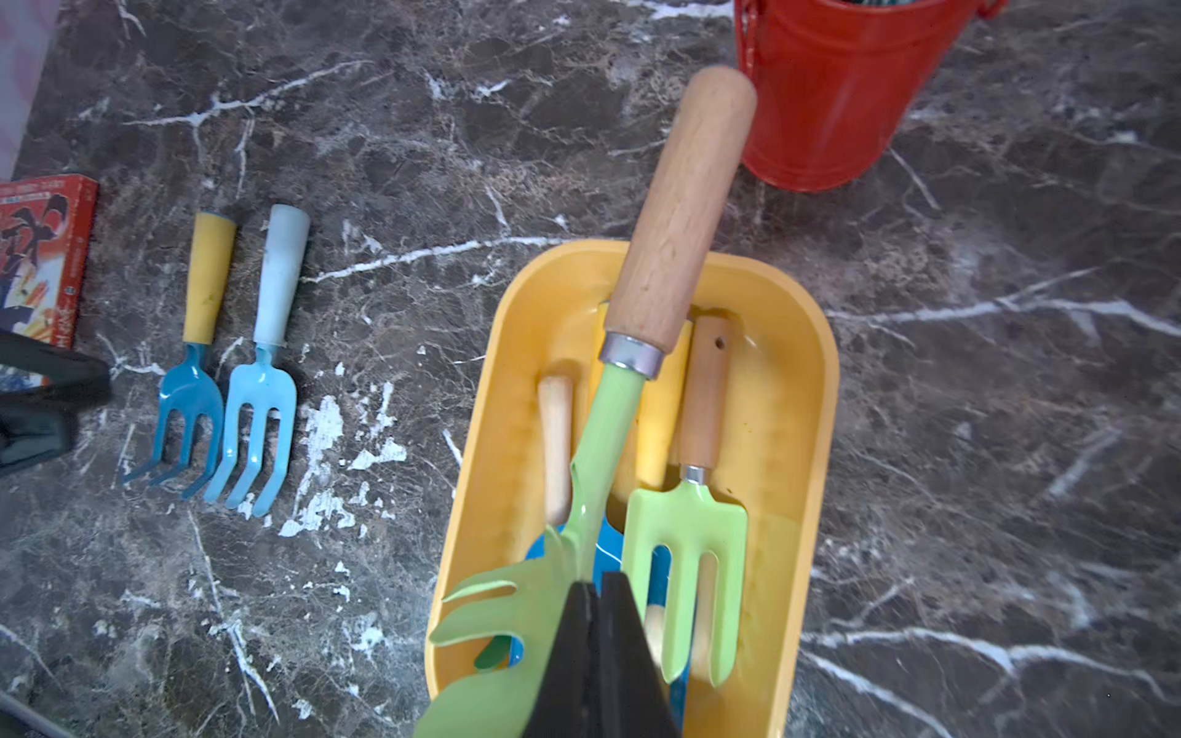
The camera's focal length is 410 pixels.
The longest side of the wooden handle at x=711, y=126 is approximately 8 centimetres.
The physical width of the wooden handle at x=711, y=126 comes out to 2 centimetres.
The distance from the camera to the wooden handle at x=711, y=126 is 12 centimetres.
